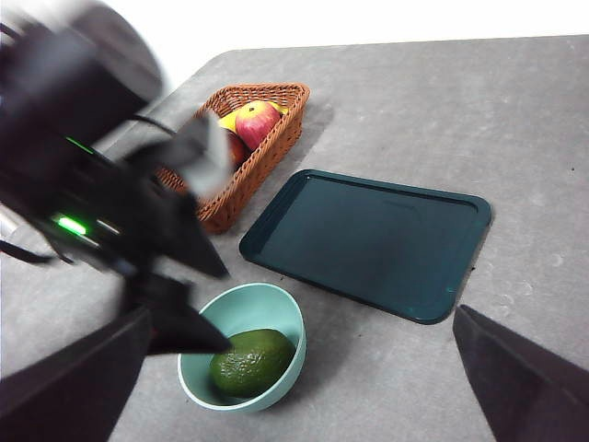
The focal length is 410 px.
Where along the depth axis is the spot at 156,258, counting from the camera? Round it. I'd say 27 centimeters.
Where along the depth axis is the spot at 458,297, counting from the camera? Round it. I'd say 39 centimeters.
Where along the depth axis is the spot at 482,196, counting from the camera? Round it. I'd say 46 centimeters.
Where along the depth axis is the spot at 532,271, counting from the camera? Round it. I'd say 39 centimeters.
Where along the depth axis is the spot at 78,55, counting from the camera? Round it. I'd say 19 centimeters.
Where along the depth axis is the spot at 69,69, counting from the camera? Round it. I'd say 19 centimeters.
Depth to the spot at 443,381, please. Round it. Looks like 35 centimeters.
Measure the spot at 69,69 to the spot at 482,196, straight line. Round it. That's roughly 41 centimeters.
